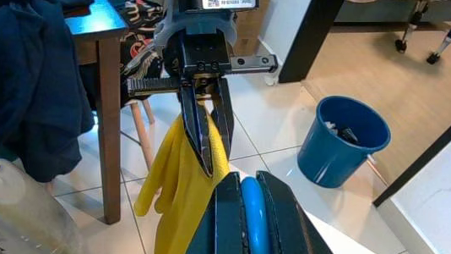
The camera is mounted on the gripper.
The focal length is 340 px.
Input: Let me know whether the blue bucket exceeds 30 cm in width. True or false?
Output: false
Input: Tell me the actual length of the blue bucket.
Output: approximately 34.9 cm
